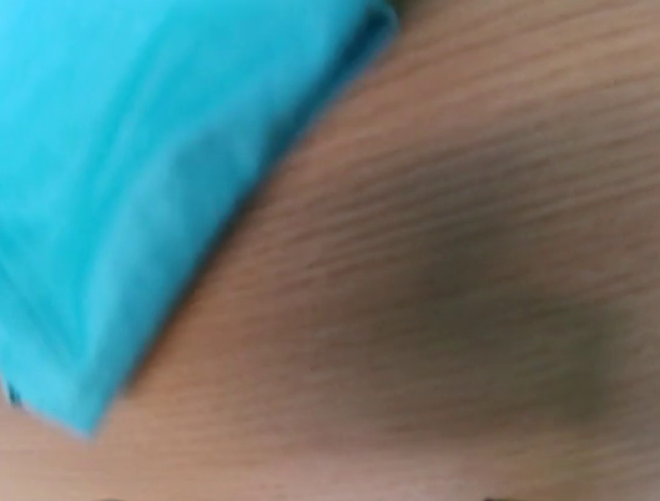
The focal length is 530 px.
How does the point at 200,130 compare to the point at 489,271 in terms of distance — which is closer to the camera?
the point at 489,271

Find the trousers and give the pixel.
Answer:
(84, 105)

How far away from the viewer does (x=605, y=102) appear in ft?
0.405

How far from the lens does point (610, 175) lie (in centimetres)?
12.1

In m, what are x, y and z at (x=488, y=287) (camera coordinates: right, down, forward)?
(0.041, 0.009, 0.131)

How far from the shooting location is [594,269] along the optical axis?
0.120m

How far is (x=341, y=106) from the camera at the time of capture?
15.7 cm

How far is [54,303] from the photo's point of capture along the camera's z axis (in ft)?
0.625

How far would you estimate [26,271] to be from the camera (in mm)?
195

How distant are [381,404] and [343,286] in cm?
3.5

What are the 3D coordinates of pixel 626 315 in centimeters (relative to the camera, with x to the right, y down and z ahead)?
(7.4, 1.5, 11.5)

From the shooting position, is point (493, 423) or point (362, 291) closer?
point (493, 423)

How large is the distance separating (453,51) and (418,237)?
57 mm

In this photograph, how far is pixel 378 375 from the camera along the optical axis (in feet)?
0.460

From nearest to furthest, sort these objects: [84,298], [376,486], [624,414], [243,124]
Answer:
[624,414], [376,486], [243,124], [84,298]

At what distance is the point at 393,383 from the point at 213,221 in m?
0.077

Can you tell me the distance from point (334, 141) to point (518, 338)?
78 millimetres

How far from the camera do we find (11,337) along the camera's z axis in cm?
19.2
